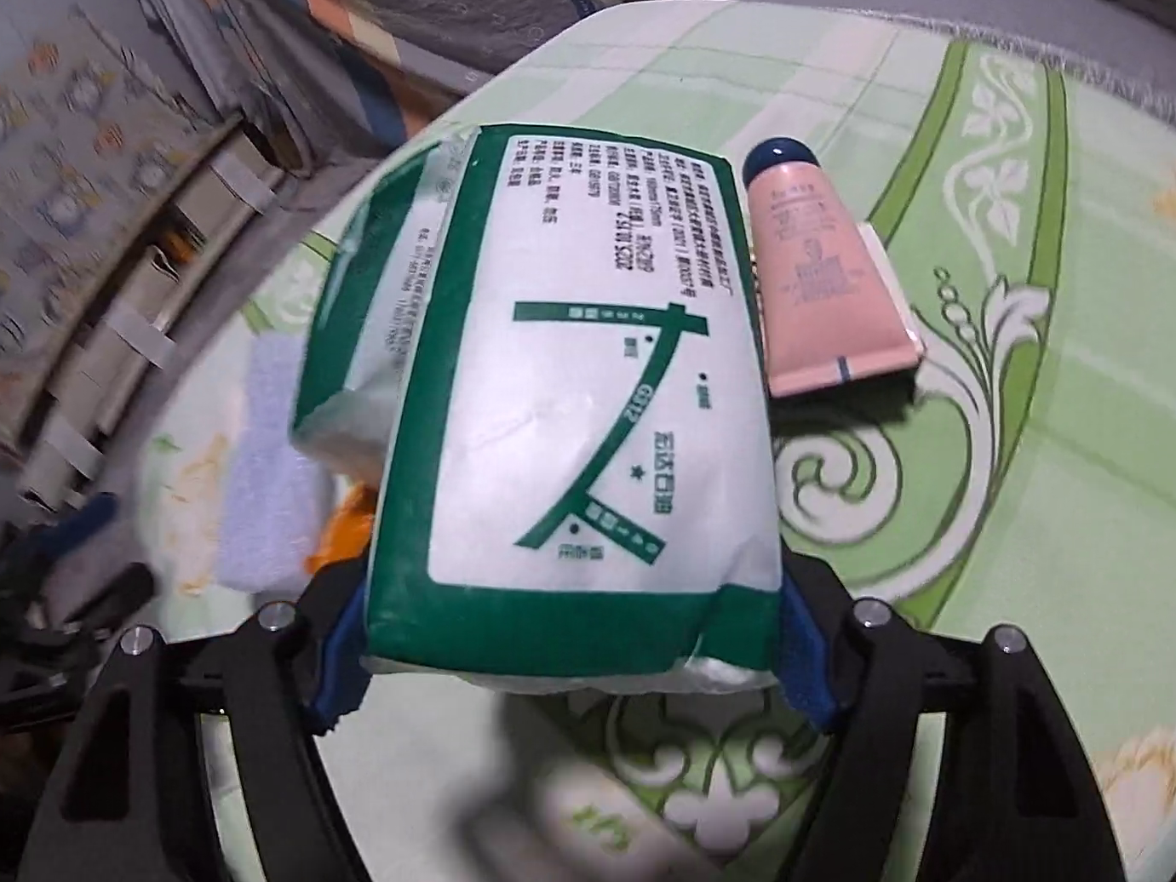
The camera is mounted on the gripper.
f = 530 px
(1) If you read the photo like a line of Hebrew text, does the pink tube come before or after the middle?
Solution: before
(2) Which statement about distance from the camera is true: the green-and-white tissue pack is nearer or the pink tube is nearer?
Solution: the green-and-white tissue pack is nearer
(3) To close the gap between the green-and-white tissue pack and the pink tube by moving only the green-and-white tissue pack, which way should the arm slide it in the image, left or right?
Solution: right
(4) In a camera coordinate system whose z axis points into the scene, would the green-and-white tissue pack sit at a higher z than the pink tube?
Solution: no
